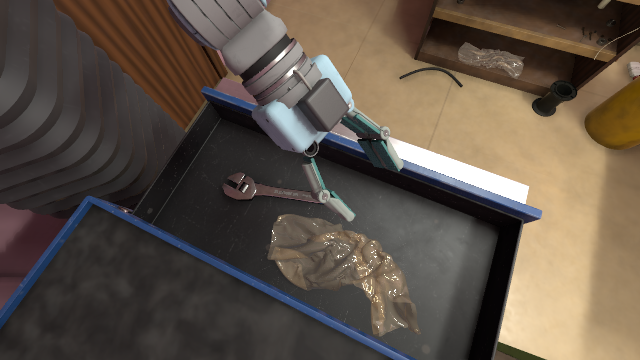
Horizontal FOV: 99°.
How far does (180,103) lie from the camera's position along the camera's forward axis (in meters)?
1.497

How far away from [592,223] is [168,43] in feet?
7.146

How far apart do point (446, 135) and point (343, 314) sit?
1.316m

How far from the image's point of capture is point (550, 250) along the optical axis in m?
1.266

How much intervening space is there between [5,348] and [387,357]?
1.673ft

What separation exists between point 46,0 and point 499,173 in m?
1.738

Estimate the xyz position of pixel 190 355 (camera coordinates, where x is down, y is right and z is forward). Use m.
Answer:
(0.227, -0.168, 0.354)

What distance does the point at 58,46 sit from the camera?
53.8cm

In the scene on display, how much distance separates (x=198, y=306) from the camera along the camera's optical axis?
0.374 m

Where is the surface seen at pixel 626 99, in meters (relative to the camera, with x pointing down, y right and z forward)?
(-0.368, 1.399, 1.250)

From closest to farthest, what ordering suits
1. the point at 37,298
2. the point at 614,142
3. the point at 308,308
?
the point at 308,308 → the point at 37,298 → the point at 614,142

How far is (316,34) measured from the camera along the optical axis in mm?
1808

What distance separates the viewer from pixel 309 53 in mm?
1756

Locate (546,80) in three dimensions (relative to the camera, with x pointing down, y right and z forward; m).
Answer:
(-0.546, 1.243, 1.501)

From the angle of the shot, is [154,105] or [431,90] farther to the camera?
[431,90]

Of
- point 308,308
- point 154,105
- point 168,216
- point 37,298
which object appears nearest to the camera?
point 308,308

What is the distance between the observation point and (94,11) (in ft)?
3.190

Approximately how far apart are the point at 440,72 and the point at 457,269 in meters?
1.503

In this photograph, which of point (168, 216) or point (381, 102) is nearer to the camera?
point (168, 216)

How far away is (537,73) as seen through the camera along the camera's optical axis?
4.988ft

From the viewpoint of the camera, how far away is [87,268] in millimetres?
401

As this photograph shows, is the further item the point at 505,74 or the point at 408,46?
the point at 408,46

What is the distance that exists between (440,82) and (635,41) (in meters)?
0.769
